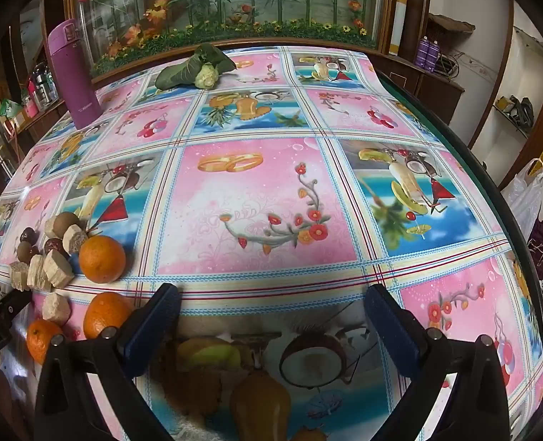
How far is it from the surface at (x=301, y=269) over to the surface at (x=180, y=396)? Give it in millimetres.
97
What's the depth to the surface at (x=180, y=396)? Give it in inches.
3.0
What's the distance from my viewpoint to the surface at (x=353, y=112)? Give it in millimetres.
243
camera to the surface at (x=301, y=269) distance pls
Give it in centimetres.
12.1
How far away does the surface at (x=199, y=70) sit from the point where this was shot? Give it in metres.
0.265
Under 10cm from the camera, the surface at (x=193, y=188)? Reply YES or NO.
NO.
